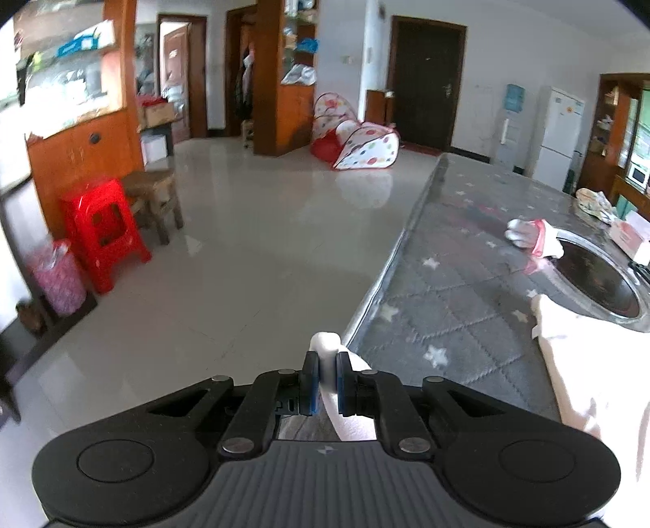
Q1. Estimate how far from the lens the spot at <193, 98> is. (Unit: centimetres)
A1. roughly 357 cm

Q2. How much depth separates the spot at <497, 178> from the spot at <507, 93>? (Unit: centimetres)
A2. roughly 219 cm

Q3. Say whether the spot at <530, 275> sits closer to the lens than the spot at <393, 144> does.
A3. yes

